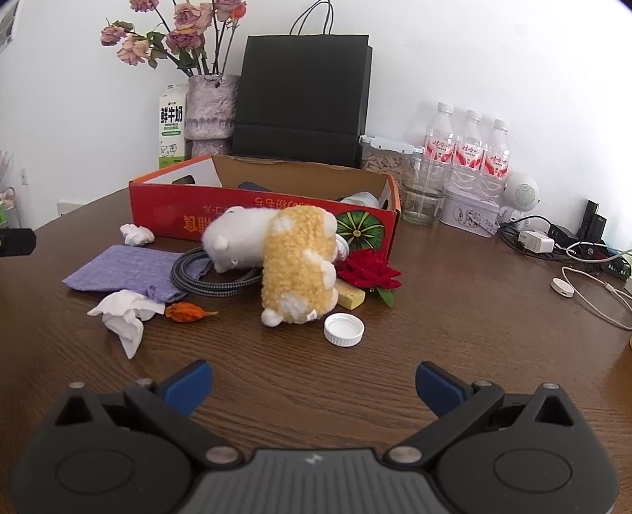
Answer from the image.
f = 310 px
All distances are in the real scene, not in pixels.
Going straight from point (491, 238) to point (543, 109) covers 348 mm.
From the viewpoint of this photo, point (510, 276) is 372 mm away.
Along the camera's viewing axis, point (231, 339) is 219 mm out.
Out of point (227, 205) and point (380, 408), closest to the camera is point (380, 408).
The camera depth at point (543, 109) is 492 mm.
The segment joining point (380, 408) and point (310, 453) has a length of 141 mm.
